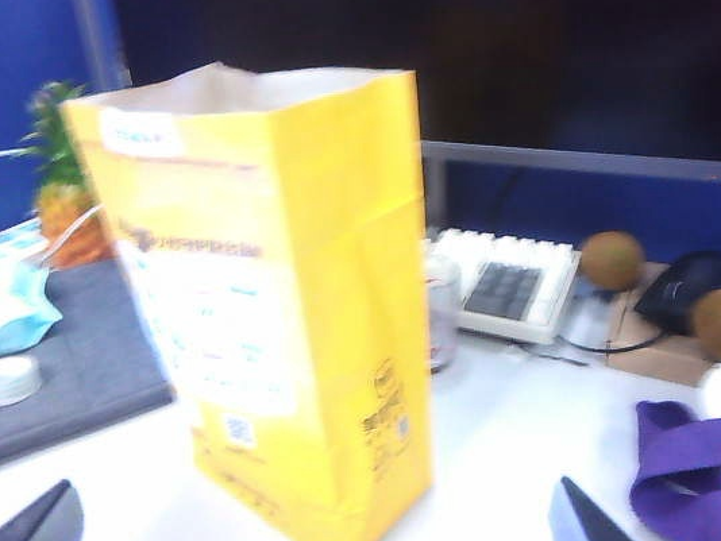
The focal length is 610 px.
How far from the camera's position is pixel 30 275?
636mm

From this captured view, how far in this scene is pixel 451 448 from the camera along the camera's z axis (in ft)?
1.532

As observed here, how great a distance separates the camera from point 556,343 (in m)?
0.578

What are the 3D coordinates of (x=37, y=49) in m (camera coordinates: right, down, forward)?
(-0.431, -0.295, 0.822)

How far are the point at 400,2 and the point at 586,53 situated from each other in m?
0.163

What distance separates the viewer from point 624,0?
17.36 inches

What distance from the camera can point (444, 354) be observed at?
544 mm

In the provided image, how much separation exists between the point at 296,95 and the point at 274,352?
0.144 metres

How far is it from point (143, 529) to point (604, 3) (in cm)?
49.4

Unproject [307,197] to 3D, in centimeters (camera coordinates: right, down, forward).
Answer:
(-2.4, -3.3, 27.5)

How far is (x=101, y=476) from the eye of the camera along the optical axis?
0.463m

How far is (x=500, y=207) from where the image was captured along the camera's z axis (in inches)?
27.36

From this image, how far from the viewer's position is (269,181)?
261mm

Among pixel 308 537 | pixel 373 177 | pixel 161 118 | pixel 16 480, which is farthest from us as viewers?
pixel 16 480

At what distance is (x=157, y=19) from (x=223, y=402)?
604mm

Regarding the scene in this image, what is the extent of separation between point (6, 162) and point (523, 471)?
0.753m

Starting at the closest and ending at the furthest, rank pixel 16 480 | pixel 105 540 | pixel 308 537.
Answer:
pixel 308 537 < pixel 105 540 < pixel 16 480

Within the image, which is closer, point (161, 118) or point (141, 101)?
point (161, 118)

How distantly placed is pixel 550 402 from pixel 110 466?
1.139 ft

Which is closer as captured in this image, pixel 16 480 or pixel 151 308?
pixel 151 308

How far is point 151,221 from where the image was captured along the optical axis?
12.54 inches

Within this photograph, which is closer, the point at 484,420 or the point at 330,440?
the point at 330,440

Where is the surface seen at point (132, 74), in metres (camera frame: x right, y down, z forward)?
(-0.321, -0.276, 0.868)
